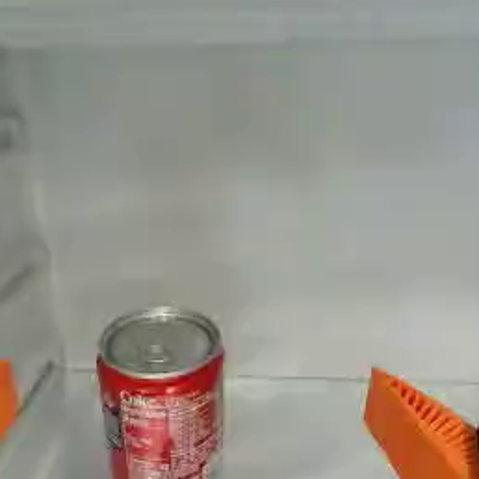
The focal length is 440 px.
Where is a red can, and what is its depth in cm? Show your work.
Location: (160, 366)
Endpoints: (104, 424), (221, 424)
Apparent size = 221 − 104 = 117 px
True size ≈ 5.2 cm
Depth = focal length × true size / apparent size = 440 × 5.2 / 117 = 19.6 cm
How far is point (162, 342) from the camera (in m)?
0.20
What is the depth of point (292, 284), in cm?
32.6
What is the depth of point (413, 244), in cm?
30.6
